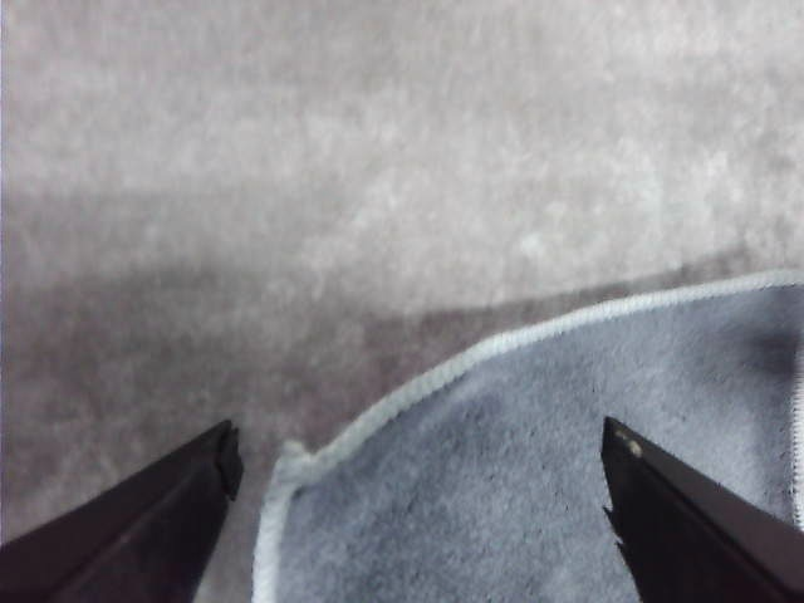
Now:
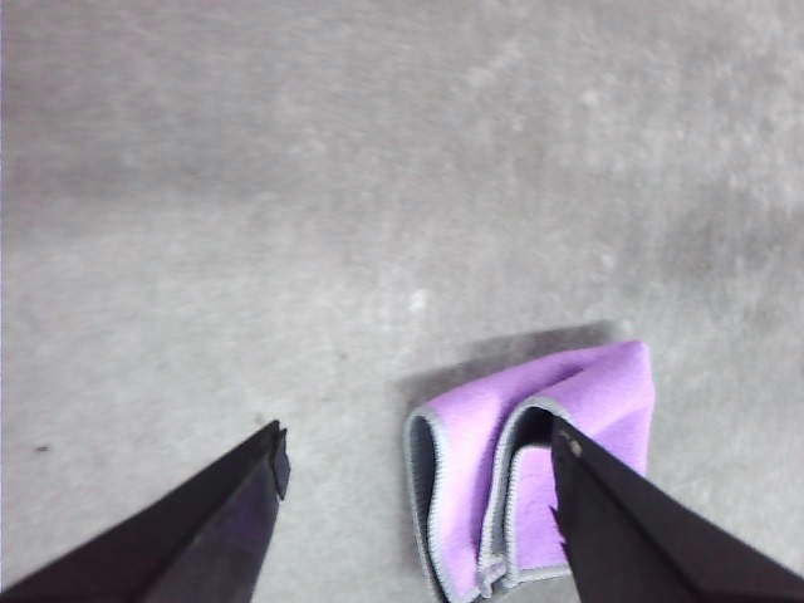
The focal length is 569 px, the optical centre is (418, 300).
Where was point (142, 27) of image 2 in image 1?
out of view
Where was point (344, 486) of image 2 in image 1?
out of view
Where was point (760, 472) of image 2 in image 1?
out of view
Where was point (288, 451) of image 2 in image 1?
on the gripper
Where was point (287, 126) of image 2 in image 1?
out of view
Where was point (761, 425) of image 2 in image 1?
out of view
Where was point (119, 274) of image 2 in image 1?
out of view
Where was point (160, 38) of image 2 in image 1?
out of view
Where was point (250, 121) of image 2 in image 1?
out of view
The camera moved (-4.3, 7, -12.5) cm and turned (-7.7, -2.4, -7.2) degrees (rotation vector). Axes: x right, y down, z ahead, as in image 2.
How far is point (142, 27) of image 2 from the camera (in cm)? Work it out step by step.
Match in image 1: out of view, so can't triangulate
Depth ~ 19.8 cm
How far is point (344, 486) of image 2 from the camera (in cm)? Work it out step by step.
Match in image 1: out of view, so can't triangulate
Depth ~ 25.8 cm
